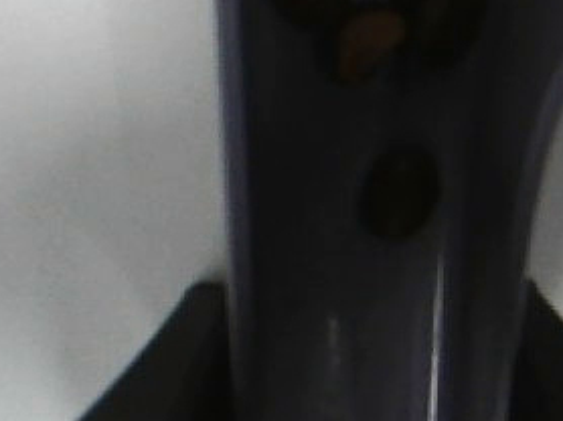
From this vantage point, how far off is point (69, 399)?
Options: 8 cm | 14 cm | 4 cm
14 cm
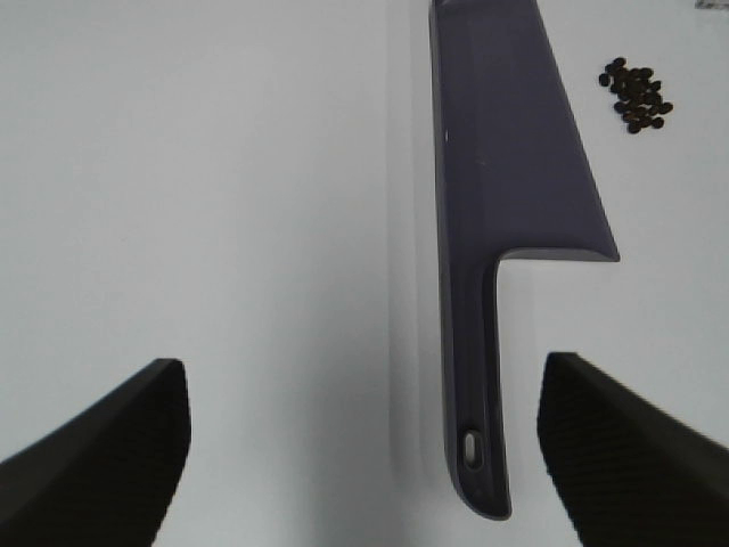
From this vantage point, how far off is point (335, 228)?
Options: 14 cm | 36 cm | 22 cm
36 cm
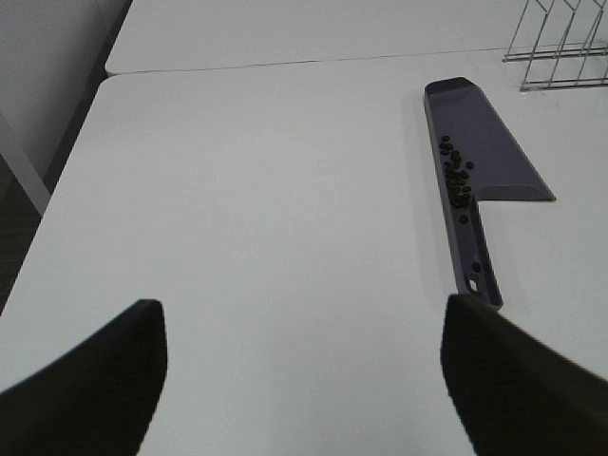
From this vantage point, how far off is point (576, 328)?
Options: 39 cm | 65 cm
39 cm
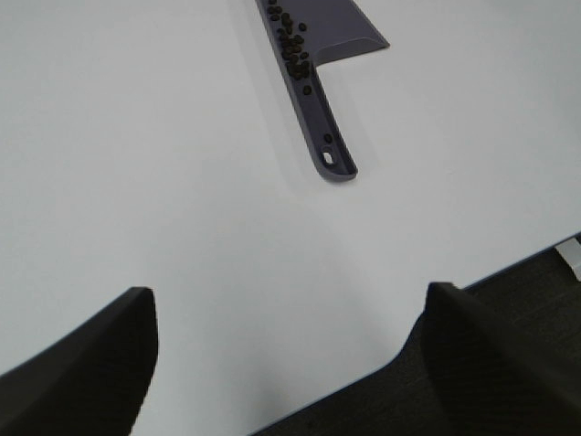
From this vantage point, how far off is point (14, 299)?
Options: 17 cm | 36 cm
36 cm
